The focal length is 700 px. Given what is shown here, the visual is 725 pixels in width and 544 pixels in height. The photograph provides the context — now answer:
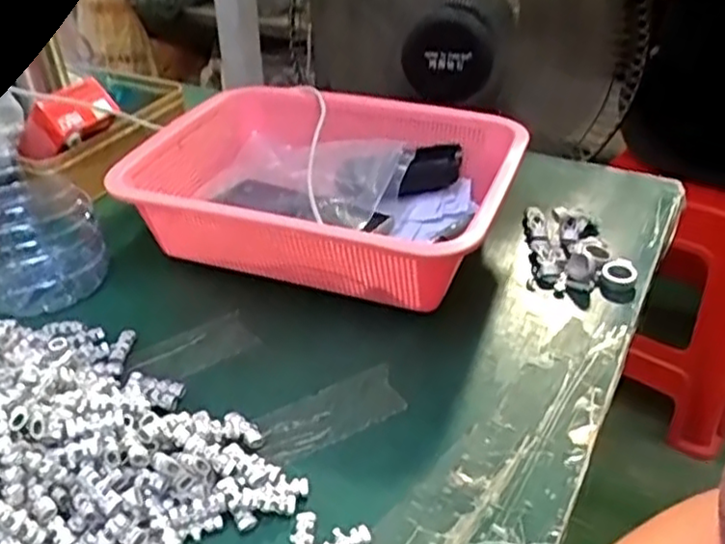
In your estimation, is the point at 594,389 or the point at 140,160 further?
the point at 140,160

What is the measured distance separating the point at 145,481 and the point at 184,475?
2.1 centimetres

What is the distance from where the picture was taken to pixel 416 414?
446 mm

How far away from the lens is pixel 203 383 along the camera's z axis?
18.65 inches

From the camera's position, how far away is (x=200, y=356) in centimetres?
49.6

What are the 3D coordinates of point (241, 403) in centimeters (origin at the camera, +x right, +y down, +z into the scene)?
(-7.9, 8.6, 45.5)

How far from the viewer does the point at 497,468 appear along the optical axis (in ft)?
1.336

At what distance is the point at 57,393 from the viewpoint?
0.424m

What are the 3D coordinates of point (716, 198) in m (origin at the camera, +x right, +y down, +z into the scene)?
(0.540, -0.112, 1.060)

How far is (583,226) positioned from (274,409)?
303 mm

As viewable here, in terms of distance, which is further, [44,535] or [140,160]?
[140,160]

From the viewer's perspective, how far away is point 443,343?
0.500 meters

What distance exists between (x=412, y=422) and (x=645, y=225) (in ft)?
0.998

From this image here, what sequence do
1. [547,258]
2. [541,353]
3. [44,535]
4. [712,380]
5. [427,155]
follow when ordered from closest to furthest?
[44,535] → [541,353] → [547,258] → [427,155] → [712,380]

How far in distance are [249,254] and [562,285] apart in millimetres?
241

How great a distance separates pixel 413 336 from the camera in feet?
1.654

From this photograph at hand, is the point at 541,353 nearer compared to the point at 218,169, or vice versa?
the point at 541,353

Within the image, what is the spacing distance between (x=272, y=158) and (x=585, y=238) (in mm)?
282

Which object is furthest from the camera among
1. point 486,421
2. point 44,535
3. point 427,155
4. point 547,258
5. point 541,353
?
point 427,155

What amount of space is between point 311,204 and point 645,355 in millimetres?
915

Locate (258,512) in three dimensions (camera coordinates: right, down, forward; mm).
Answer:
(-57, 132, 381)

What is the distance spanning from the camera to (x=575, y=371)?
0.469 meters

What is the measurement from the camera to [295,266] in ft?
1.701
